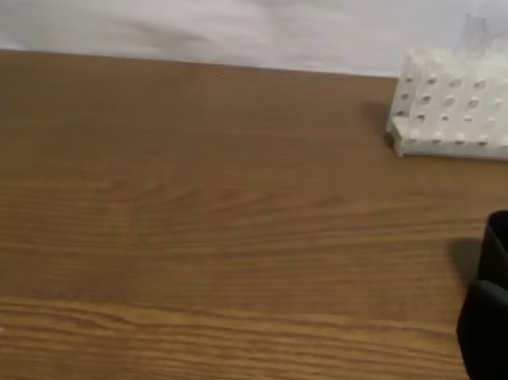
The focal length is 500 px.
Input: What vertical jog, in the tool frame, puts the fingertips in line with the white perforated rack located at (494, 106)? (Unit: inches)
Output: Down by 4.3 in
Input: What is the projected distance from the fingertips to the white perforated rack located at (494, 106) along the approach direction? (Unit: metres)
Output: 0.358 m
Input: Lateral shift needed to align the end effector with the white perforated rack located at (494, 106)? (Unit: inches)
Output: Right by 9.2 in
